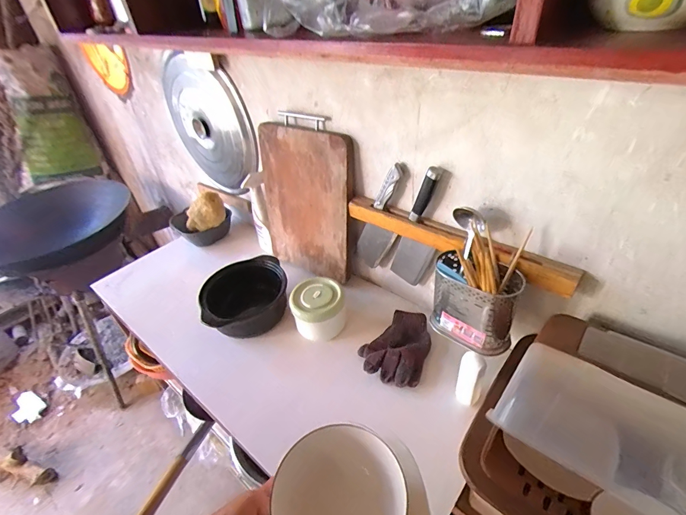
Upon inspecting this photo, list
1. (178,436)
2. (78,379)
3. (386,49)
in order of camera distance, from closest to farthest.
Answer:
1. (386,49)
2. (178,436)
3. (78,379)

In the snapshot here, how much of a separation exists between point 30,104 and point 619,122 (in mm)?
2347

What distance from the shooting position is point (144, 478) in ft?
4.503

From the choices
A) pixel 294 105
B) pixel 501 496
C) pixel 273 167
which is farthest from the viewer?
pixel 273 167

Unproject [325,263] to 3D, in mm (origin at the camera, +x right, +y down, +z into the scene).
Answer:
(-48, 17, 981)

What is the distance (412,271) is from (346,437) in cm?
50.9

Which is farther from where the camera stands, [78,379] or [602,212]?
[78,379]

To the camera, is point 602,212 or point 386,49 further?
point 602,212

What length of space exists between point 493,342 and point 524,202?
26.9 centimetres

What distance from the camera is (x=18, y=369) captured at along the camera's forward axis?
178.7cm

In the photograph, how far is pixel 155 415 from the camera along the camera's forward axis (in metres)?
1.528

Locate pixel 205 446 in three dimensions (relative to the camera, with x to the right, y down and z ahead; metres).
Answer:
(-0.471, 0.648, 1.216)

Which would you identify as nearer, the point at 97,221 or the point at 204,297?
the point at 204,297

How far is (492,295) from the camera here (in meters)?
0.600

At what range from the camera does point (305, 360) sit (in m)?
0.824

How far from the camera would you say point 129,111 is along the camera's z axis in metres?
1.431

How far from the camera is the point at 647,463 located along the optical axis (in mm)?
603

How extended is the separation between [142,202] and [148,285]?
39.28 inches

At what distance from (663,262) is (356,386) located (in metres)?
0.568

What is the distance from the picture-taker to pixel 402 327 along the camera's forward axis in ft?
2.677

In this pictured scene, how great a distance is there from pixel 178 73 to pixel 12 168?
1387 millimetres

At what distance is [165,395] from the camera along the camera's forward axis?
126.2 centimetres

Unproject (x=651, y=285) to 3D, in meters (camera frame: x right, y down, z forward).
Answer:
(0.474, 0.042, 0.543)
